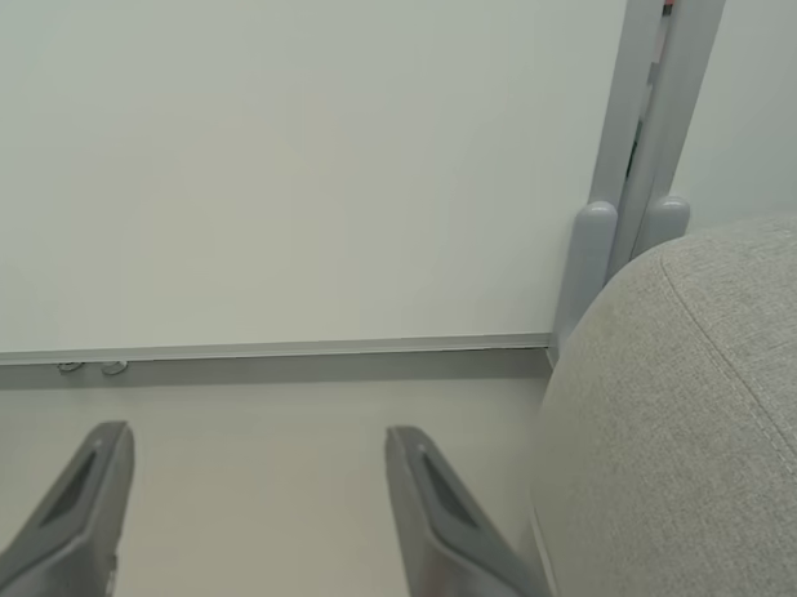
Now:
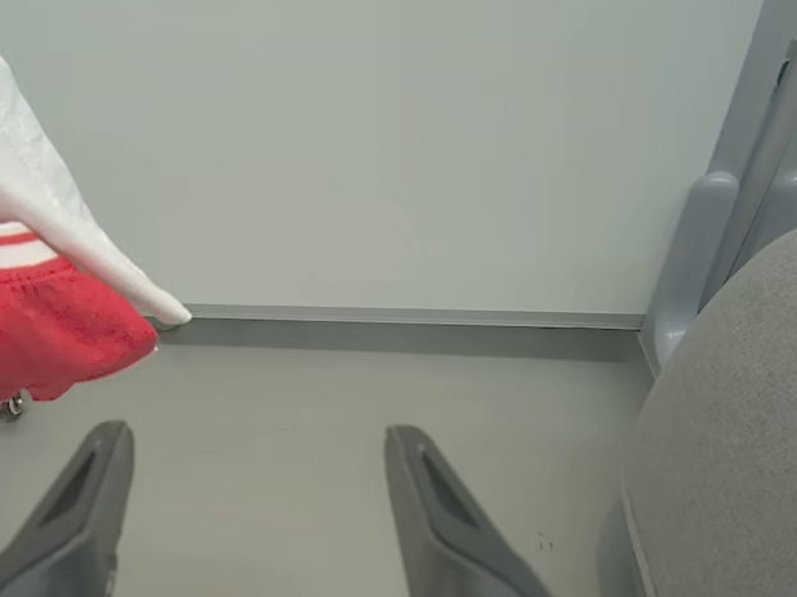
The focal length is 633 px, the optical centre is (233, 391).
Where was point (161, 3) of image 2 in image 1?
[84, 74]
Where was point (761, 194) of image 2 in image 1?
[638, 218]
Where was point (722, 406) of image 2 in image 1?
[588, 412]
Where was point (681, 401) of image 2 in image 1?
[560, 410]
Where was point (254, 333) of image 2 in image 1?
[198, 370]
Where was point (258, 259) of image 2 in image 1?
[194, 302]
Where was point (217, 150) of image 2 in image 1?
[146, 203]
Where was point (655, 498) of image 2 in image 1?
[549, 498]
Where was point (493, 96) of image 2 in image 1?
[391, 144]
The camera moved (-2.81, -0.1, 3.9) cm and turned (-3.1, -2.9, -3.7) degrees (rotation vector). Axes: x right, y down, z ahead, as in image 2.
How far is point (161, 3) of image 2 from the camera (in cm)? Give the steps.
Same point in image 1: (84, 74)
Lens distortion: small
Corrected for the turn = (84, 74) rotated by (3.1, 2.9, 3.7) degrees = (136, 25)
Shift in x = 136 - 161 = -25 px
Pixels from centre = 136 - 233 = -97 px
Depth = (focal length * move right - pixels from centre * move ahead) / shift = (633 * (-2.81) - (-97) * 3.9) / (-25) = (-1778.73 - (-378.3)) / (-25) = -1400.43 / (-25) = 56.0 cm
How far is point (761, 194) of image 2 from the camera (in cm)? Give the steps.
Same point in image 1: (638, 218)
Lens distortion: too large to triangulate
Depth by eye: about 55.6 cm
